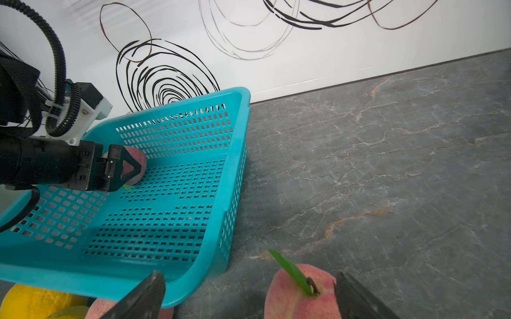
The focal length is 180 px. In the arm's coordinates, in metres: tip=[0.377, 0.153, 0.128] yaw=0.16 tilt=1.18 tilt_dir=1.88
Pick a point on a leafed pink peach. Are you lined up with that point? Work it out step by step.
Leafed pink peach: pixel (296, 297)
Spot straight below the gripper: (278, 280)
Offset right in the image ≈ 0.012 m
Offset up in the image ≈ -0.011 m
Image right, in the arm's axes = (cos(yaw), sin(yaw)) = (cos(0.16), sin(0.16)) = (0.987, 0.159)
Image up, in the arm's axes = (-sin(yaw), cos(yaw)) = (-0.159, 0.987)
Move = offset right · image right + offset up · image up = 0.012 · (0.987, 0.159) + (-0.011) · (-0.159, 0.987) = (0.014, -0.009) m
Goal = tip + move = (0.377, 0.153) + (0.014, -0.009) = (0.391, 0.144) m
Distance to move = √(0.014² + (-0.009)²) = 0.017 m
Lined up (within 0.02 m)? 0.017 < 0.02, so yes
